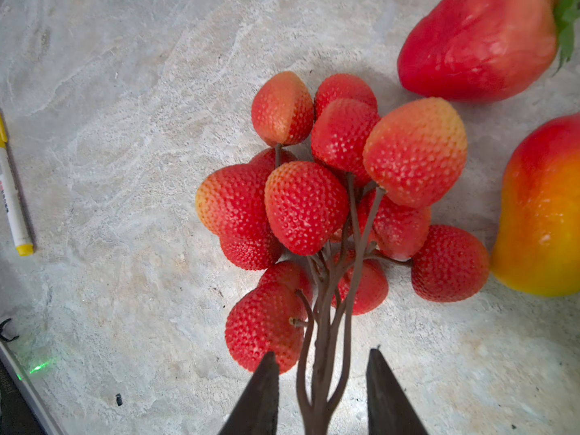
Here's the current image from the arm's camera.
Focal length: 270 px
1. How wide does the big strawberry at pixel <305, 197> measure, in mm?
38 millimetres
